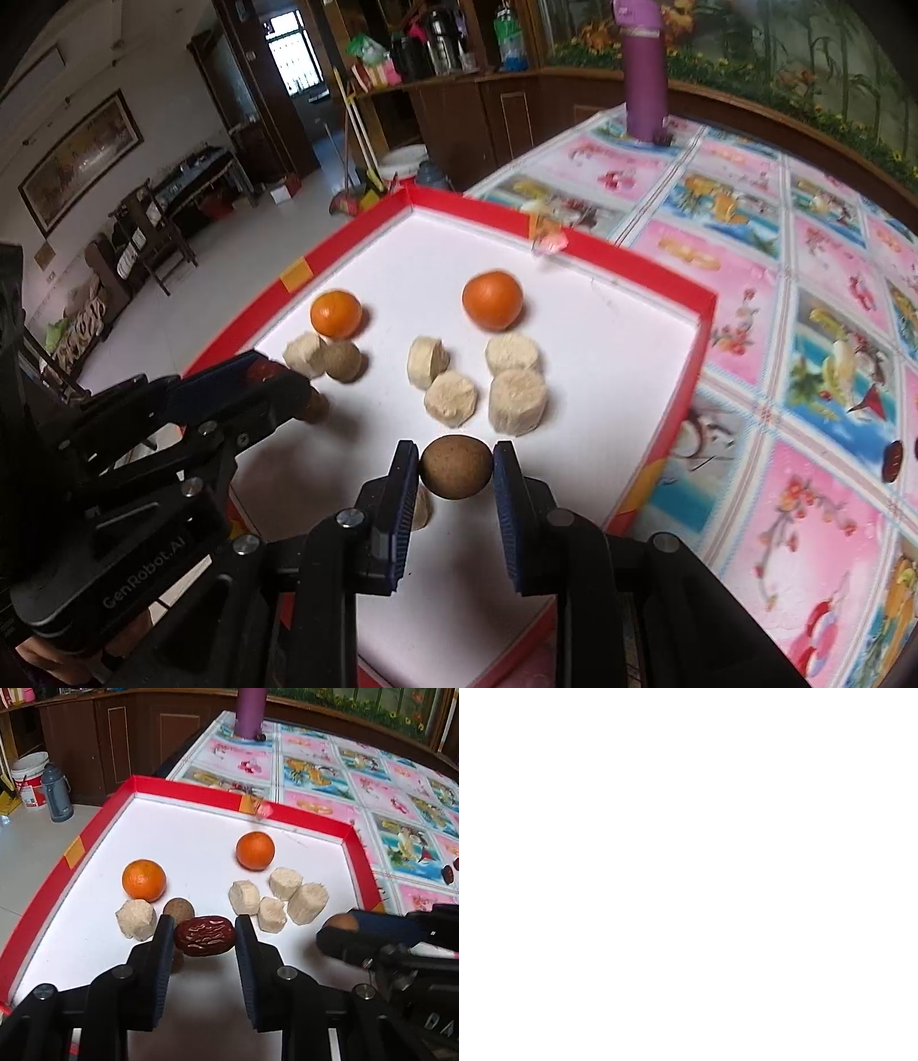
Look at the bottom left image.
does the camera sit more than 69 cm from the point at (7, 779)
yep
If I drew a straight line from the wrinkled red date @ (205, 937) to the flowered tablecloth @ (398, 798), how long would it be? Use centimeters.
48.8 cm
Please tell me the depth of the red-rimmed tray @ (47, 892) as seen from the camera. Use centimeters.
15.1 cm
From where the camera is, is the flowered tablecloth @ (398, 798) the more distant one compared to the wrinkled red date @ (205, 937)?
yep
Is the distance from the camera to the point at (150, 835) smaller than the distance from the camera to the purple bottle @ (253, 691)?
yep
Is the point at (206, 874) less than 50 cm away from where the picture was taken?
yep
